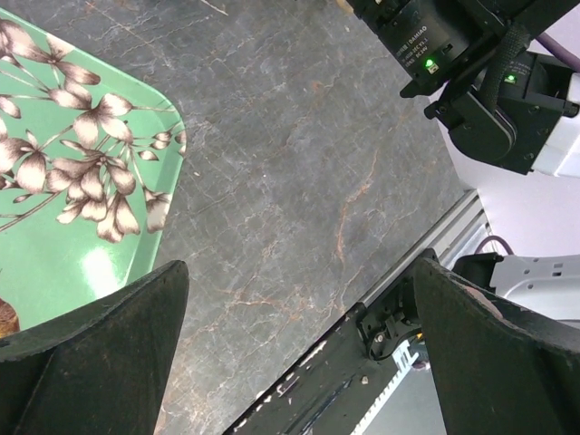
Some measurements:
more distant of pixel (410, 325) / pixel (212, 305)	Pixel (410, 325).
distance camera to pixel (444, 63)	25 cm.
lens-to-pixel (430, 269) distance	13 cm.
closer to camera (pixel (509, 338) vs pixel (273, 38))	Pixel (509, 338).
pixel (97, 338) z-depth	8 cm.
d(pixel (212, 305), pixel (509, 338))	32 cm.
